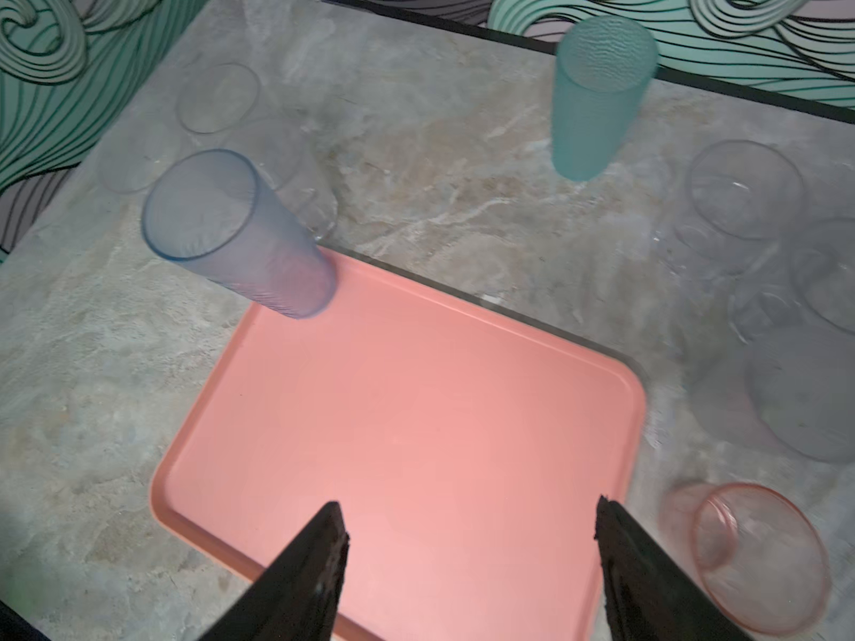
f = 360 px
How much left-right adjustment before the fingers are lined up with the dimpled teal tumbler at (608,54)?
(A) left: 12.0cm
(B) right: 12.0cm
Answer:
B
The tray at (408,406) right of the gripper?
(A) Yes
(B) No
Answer:
B
What is the forward (approach-axis) distance from the jaw tips to the dimpled teal tumbler?
(A) 16.5cm
(B) 29.7cm
(C) 53.4cm
Answer:
B
